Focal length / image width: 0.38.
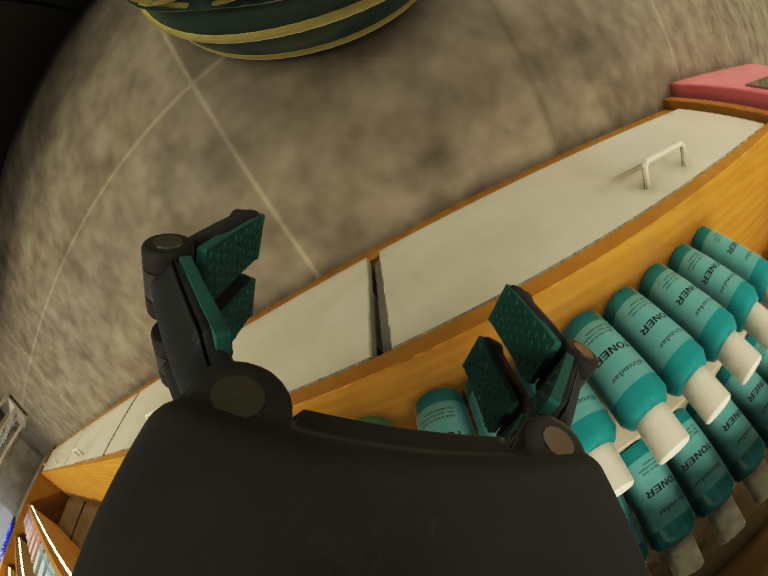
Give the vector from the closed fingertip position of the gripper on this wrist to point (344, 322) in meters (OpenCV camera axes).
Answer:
(-0.050, 0.040, 0.263)

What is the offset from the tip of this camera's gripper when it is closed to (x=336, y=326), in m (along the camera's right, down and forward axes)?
(-0.061, 0.046, 0.265)

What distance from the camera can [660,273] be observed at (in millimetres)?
220

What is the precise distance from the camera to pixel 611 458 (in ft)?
0.481

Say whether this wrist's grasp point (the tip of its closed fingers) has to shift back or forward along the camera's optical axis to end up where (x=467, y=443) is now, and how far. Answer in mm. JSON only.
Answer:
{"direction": "back", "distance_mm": 84}

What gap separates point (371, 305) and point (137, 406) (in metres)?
0.801

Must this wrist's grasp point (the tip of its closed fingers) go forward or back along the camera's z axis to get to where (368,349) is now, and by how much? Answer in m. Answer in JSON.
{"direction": "forward", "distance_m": 0.188}

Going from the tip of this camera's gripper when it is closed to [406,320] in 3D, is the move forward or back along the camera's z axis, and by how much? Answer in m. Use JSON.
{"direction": "forward", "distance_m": 0.196}

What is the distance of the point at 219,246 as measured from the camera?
0.256 ft

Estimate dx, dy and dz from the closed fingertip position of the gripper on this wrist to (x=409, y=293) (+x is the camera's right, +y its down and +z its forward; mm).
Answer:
(35, 1, 238)

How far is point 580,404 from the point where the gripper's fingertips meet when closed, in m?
0.194

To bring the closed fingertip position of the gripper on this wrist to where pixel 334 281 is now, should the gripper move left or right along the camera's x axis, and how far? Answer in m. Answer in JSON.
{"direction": "left", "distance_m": 0.086}

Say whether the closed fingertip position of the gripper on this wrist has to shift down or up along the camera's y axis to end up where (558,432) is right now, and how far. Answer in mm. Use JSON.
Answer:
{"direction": "down", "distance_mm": 23}

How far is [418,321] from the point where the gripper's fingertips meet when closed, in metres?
0.190

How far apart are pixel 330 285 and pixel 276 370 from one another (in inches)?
7.69

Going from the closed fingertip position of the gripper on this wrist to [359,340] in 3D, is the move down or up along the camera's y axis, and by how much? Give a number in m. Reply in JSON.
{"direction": "down", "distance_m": 0.055}

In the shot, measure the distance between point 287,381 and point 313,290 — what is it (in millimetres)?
235

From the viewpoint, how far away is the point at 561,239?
290 mm

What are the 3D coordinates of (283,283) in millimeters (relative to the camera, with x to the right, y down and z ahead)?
(-223, -10, 628)

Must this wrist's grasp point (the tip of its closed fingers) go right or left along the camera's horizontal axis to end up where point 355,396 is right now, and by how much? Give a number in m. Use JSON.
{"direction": "left", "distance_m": 0.026}
